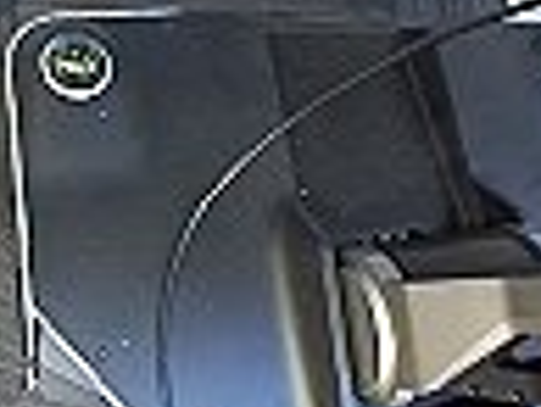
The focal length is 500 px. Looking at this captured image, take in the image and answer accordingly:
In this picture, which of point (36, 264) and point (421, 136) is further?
point (421, 136)

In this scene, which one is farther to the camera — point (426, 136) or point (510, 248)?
point (426, 136)

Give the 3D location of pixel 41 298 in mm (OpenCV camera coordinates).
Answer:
(-170, 71, 368)

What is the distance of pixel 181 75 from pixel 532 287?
1.086 ft

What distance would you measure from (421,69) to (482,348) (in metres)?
0.378

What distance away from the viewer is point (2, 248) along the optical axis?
0.639 m

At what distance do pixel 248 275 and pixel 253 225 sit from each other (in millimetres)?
44

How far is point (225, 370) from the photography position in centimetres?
39.1

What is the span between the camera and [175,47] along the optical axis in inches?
18.02

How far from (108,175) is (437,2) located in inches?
29.29

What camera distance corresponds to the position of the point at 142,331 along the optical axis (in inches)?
15.02

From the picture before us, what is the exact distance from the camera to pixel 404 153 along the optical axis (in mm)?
538

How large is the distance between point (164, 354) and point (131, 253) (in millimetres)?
83

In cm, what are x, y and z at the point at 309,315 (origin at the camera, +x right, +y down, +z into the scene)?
(3.2, 9.1, 40.3)

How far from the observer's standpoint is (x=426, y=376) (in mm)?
318

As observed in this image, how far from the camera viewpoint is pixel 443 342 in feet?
1.001

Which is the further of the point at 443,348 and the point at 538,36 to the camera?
the point at 538,36

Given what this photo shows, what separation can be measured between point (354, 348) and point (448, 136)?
0.902 ft

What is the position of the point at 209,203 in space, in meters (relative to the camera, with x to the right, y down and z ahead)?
(-0.050, 0.000, 0.412)

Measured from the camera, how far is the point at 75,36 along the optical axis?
0.420 m

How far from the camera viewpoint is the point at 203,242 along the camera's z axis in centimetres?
41.5
